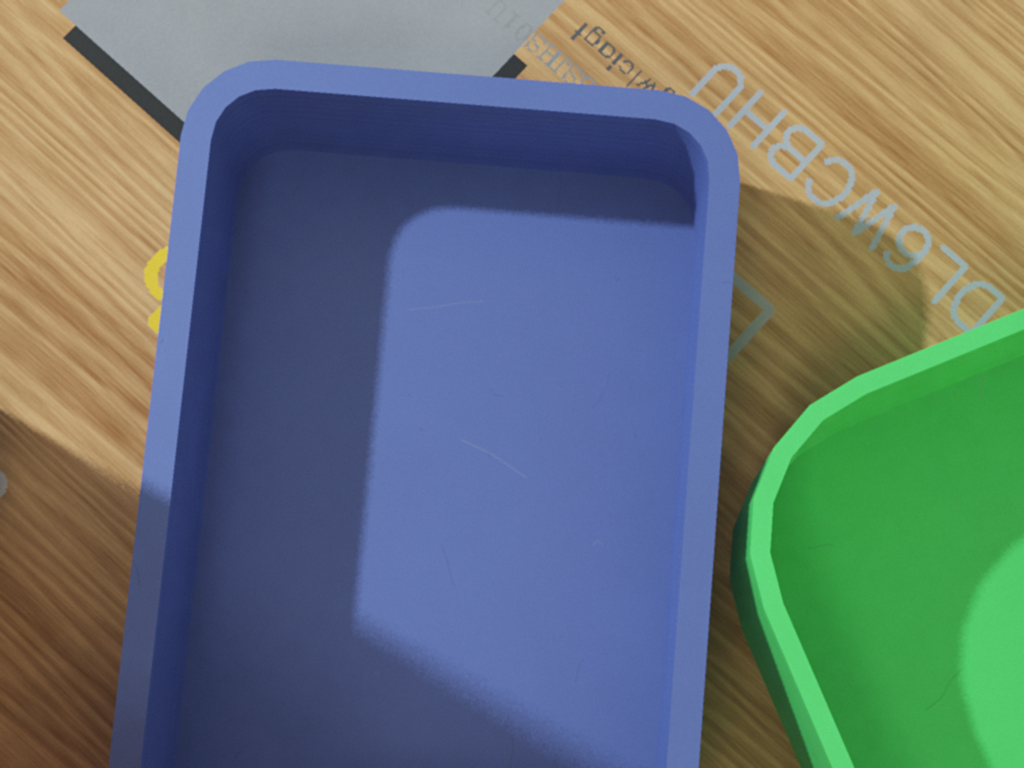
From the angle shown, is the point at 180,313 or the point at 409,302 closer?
the point at 180,313

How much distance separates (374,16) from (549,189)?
55mm

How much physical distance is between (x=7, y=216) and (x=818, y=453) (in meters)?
0.181

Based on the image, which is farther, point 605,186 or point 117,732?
point 605,186

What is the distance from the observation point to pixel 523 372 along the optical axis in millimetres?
511

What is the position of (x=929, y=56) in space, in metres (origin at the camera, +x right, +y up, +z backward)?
(0.091, 0.071, -0.526)

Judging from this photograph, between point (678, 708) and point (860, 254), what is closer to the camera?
point (678, 708)

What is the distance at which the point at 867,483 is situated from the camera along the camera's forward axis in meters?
0.506

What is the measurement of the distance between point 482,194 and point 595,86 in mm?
50

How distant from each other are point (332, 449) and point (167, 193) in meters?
0.067

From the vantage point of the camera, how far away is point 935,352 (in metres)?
0.465

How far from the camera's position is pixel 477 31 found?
1.733 feet

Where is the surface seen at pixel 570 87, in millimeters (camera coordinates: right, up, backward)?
(12, 59, -477)

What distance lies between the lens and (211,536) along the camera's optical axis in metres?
0.505

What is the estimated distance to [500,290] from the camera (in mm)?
514

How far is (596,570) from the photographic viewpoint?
503 mm

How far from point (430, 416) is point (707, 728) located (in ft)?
0.285

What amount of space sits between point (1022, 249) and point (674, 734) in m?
0.139

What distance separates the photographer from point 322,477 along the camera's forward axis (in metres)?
0.507

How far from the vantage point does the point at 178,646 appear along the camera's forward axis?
0.488 metres

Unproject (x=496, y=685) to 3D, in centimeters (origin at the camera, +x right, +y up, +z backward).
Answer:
(-0.3, -6.2, -49.9)
